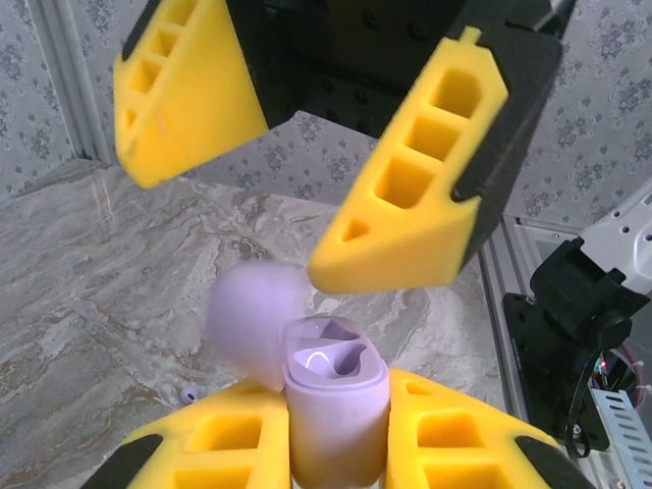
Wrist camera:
Depth estimate for the lilac charging case near 336,402, please.
A. 12 cm
B. 7 cm
B.
The point at 131,234 — depth?
A. 38 cm
B. 56 cm
C. 83 cm
B.
Am I right that the point at 256,398 is closer to the camera than the point at 104,376, or not?
A. No
B. Yes
B.
Compute the depth of the point at 192,119 in camera coordinates.
A. 24 cm
B. 13 cm
C. 45 cm
D. 7 cm
B.
Could you estimate how far the point at 605,359 is from the camera?
A. 22 cm
B. 45 cm
B.
depth of the point at 614,245
A. 33 cm
B. 54 cm
A.
